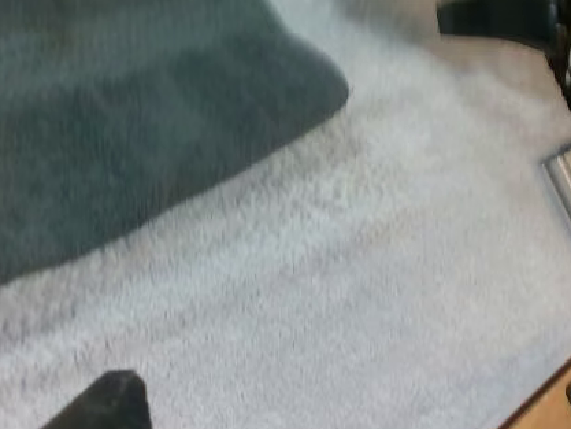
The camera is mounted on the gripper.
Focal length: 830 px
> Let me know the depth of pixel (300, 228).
Around 426 mm
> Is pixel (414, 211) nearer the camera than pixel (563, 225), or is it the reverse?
Pixel (414, 211)
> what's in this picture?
A blurry close-up of a dark grey-green, cloth-like piece with a rounded corner on a pale fuzzy surface, with dark parts at the lower left and upper right, a silvery item at the right edge and an orange-brown, wood-like corner at the lower right.
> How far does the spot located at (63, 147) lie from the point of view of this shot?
Around 354 mm
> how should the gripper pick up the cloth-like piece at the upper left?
Pinch it by its rounded corner and lift slowly, without grabbing the fuzzy surface underneath.
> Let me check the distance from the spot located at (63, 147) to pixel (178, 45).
Around 89 mm
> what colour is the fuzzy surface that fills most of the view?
Pale grey or off-white
